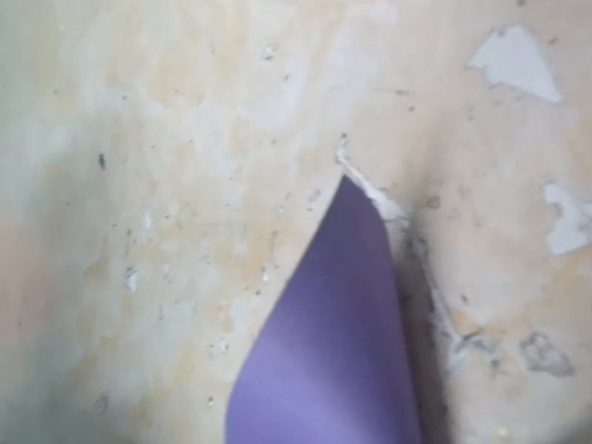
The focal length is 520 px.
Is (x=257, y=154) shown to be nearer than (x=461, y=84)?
No

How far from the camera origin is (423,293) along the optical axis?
10.7 centimetres

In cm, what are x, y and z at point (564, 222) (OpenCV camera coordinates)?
(4.6, 0.0, 8.2)

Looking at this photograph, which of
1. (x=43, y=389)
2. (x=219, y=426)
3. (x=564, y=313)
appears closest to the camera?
(x=564, y=313)

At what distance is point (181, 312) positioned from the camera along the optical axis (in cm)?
18.8

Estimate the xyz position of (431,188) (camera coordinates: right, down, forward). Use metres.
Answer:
(0.028, -0.007, 0.106)

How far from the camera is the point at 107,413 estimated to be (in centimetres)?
23.2

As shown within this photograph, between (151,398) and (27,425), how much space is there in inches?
5.06

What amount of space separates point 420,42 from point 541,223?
4.6cm

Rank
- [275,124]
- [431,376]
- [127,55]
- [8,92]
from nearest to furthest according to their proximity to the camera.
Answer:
[431,376], [275,124], [127,55], [8,92]

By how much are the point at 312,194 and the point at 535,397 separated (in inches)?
2.86

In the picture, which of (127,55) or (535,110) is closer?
(535,110)

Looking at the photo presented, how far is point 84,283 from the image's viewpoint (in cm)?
24.7

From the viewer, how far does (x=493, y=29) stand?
9.5 cm

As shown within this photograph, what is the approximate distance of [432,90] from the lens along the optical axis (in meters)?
0.106

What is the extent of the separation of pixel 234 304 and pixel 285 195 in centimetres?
3.7

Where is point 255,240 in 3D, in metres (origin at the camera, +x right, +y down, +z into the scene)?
(-0.009, 0.005, 0.156)

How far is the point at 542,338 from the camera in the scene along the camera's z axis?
0.085m

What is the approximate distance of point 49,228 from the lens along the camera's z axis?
0.276 m

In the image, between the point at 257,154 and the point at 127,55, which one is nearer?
the point at 257,154

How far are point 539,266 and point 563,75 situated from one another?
0.032m

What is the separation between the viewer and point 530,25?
0.088 metres

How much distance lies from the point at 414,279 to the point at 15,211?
24.8cm
